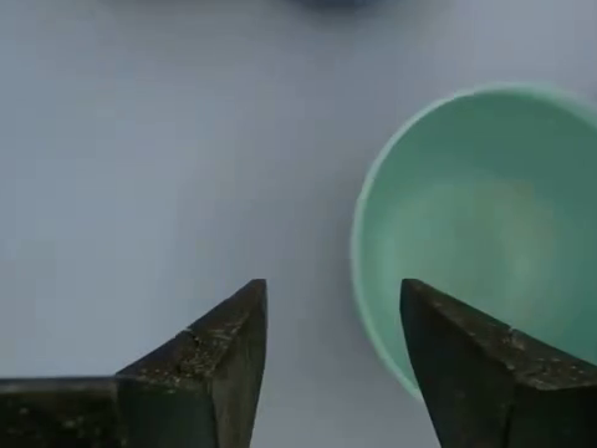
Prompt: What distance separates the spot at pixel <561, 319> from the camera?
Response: 22.2 cm or so.

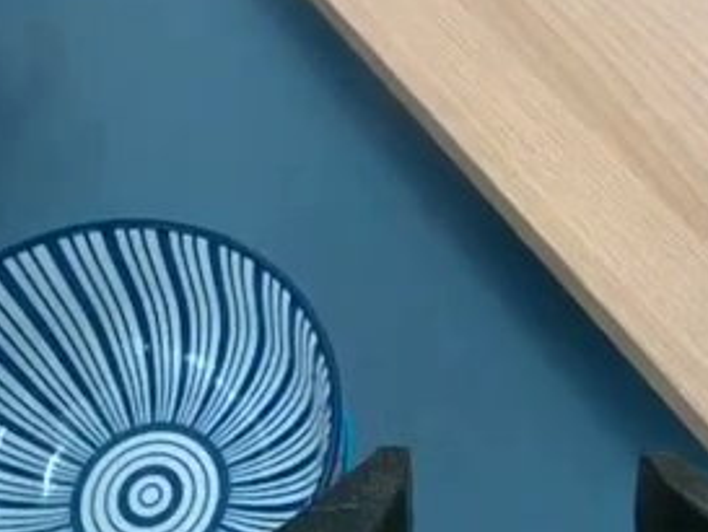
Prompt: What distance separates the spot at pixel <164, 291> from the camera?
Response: 25.2 cm or so.

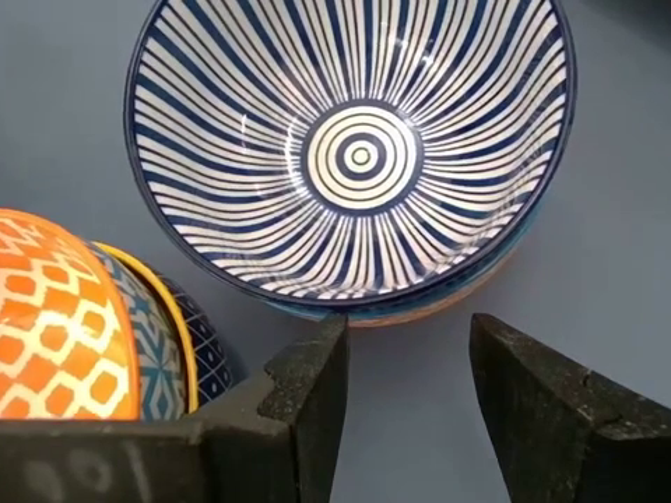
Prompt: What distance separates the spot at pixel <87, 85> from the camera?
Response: 28.0 cm or so.

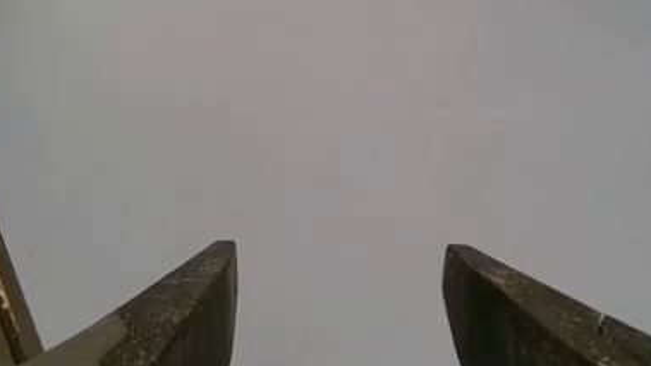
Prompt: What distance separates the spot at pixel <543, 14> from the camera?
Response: 24.9 cm or so.

